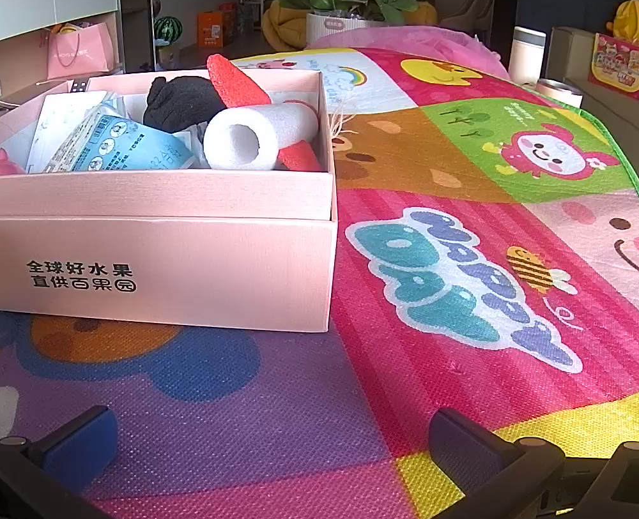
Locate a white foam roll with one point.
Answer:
(250, 138)

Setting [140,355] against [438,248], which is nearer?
[140,355]

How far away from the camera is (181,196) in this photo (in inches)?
5.72

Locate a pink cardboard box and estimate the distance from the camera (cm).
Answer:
(125,278), 16.7 cm

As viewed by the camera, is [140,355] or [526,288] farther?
[526,288]

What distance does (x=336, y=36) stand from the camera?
0.847m

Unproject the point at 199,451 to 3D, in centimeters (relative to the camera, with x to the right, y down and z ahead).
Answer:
(-3.7, 6.0, 13.7)

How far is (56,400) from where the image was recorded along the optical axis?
147 mm

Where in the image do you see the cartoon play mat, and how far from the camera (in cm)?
[489,265], 25.5 cm

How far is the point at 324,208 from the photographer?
15.2cm

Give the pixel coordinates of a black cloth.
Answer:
(179, 103)

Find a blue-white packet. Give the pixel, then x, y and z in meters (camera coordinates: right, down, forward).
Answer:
[119, 147], at (-0.091, -0.053, 0.203)

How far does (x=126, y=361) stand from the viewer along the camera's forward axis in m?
0.167

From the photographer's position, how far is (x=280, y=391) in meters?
0.161

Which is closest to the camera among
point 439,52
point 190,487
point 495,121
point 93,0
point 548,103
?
point 190,487

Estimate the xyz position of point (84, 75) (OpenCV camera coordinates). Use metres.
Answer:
(-1.079, -0.894, 1.932)

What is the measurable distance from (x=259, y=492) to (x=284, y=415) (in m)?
0.031

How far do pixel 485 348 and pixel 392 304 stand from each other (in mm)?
45

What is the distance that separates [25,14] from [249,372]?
1.875 meters

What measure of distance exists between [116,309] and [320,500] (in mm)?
110

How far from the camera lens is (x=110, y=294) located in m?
0.173

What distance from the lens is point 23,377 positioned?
154mm
